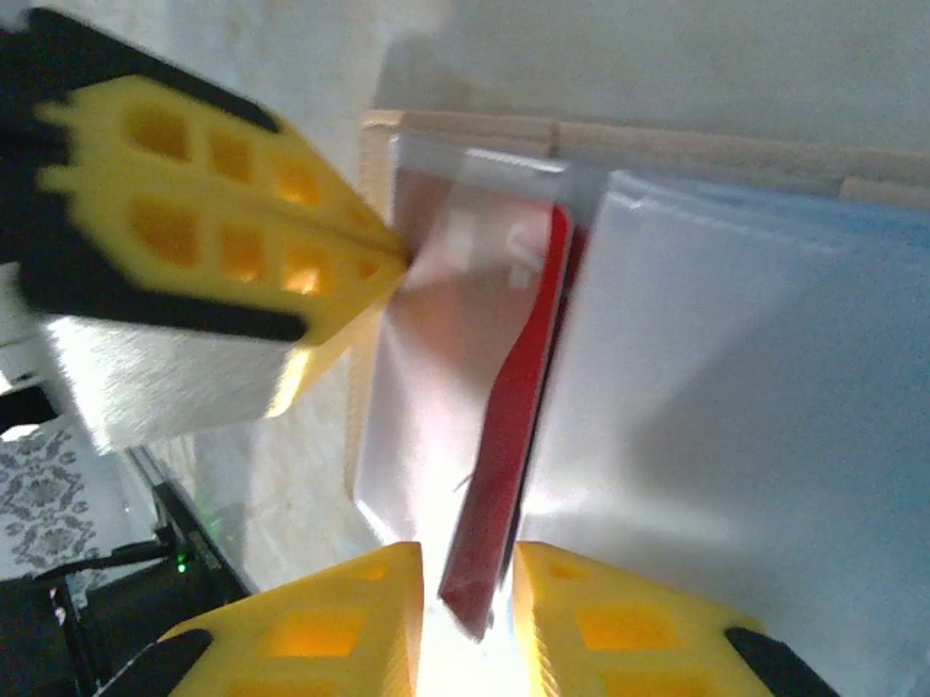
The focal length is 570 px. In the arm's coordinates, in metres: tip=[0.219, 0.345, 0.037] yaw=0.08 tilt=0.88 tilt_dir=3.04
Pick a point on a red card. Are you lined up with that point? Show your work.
Red card: pixel (509, 437)
Spot straight below the gripper: (549, 524)
Gap right in the picture ≈ -0.009 m
Gap up in the picture ≈ 0.016 m
Picture right, in the arm's axes = (cos(yaw), sin(yaw)) = (cos(0.08), sin(0.08)) = (0.997, 0.080)
Picture up, in the arm's axes = (-sin(yaw), cos(yaw)) = (-0.080, 0.997)
Move = gap right * picture right + gap up * picture up = -0.009 * (0.997, 0.080) + 0.016 * (-0.080, 0.997) = (-0.010, 0.015) m
Goal = tip + move = (0.219, 0.345) + (-0.010, 0.015) = (0.209, 0.360) m
Length of the move = sqrt((-0.010)^2 + 0.015^2) = 0.018 m
Lined up (within 0.02 m)? 0.018 < 0.02, so yes
